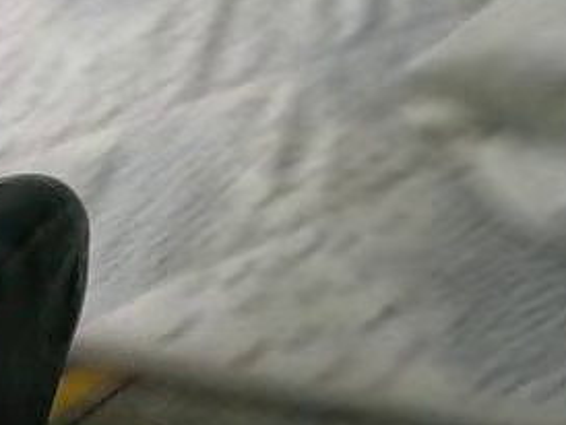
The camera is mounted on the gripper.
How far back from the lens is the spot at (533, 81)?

About 32.4 cm

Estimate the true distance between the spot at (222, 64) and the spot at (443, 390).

About 21.0 cm

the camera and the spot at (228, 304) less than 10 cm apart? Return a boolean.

False

